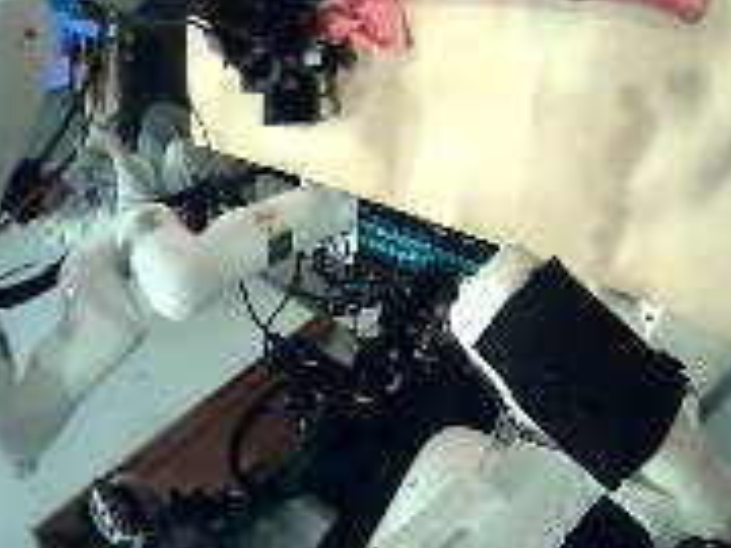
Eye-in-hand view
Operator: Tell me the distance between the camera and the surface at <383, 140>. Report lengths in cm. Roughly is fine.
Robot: 36
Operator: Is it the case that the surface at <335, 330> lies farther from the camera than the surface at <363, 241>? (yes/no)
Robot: yes
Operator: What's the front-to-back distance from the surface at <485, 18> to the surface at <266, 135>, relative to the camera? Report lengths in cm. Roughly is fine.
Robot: 28
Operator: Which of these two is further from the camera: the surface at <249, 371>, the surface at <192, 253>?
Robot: surface at <249, 371>
